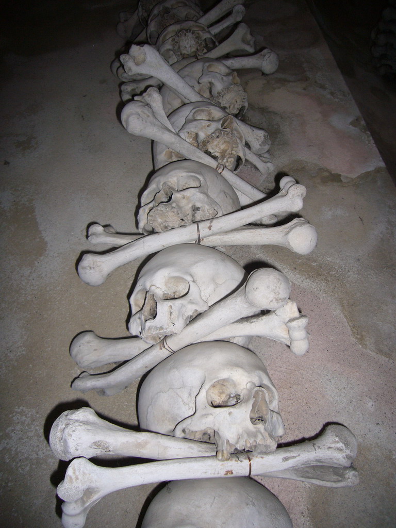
Prompt: Determine the physical width of the weathered skull at (213, 399).
Response: Maybe 16.1 centimeters.

Prompt: Test: the bone end knob at (267, 289) width greater than 3 centimeters?
Response: Yes.

Prompt: So how long's the nasal cavity of skull at (259, 408)?
Response: 4.2 centimeters.

Prompt: How long is the white bone at (251, 326) in actual size?
Response: 29.7 centimeters or so.

Prompt: Please estimate the real-world length of the bone shaft at (184, 234), taking its longest visible dimension.
Response: It measures roughly 32.8 centimeters.

Prompt: Depth to the weathered skull at (213, 399), please.
Response: Maybe 51.2 centimeters.

